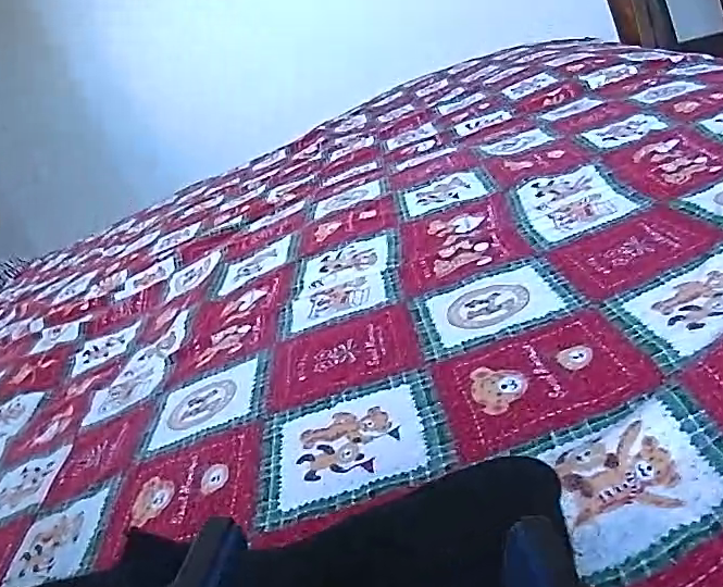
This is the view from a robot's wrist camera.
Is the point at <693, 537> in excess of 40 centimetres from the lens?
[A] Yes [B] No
B
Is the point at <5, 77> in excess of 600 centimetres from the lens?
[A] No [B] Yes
A
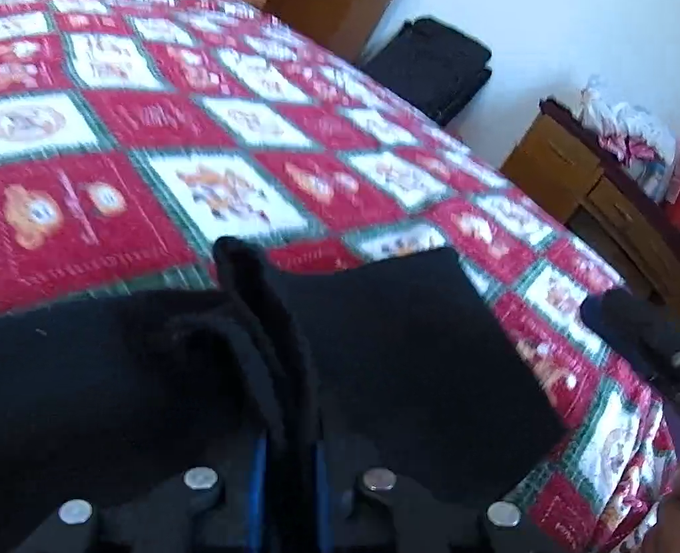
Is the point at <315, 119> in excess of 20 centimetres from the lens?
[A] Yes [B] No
A
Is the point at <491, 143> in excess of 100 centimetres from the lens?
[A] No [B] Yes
B
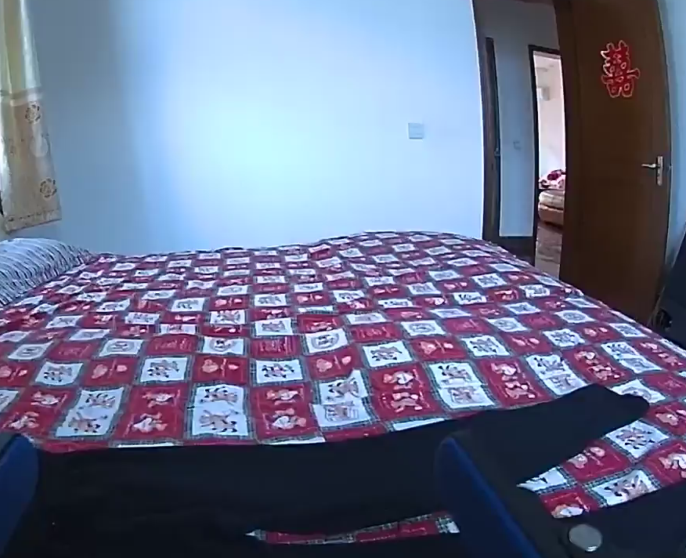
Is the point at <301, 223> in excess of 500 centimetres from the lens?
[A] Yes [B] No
B
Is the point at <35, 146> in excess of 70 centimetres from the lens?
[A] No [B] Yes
B
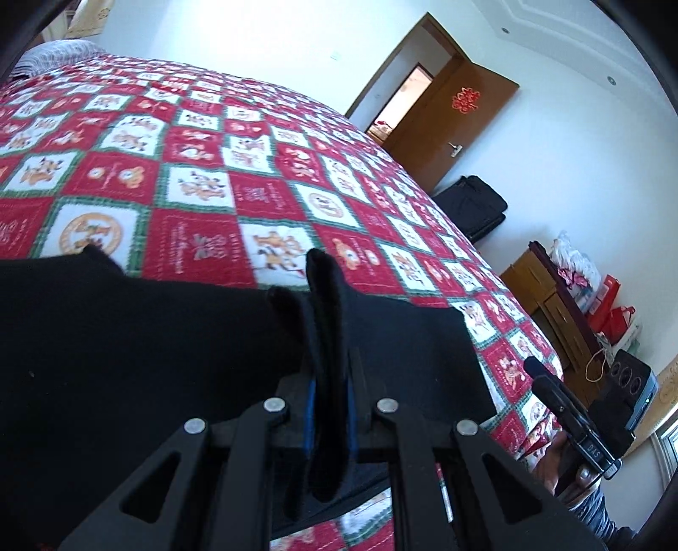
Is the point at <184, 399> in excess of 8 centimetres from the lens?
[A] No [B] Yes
B
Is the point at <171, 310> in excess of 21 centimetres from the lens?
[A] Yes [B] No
B
